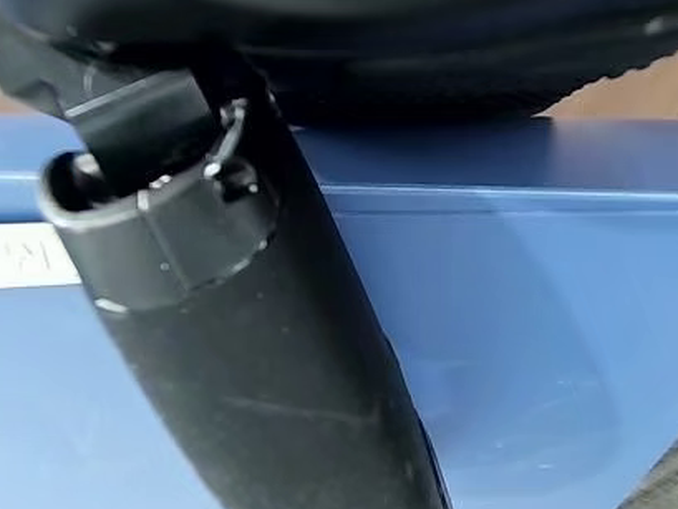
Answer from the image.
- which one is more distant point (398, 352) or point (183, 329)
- Point (398, 352).
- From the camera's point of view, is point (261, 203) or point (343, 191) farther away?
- Point (343, 191).
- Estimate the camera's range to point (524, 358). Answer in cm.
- 12.1 cm.
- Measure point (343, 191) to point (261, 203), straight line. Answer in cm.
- 2.7 cm.
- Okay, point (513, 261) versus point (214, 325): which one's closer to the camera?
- Point (214, 325).
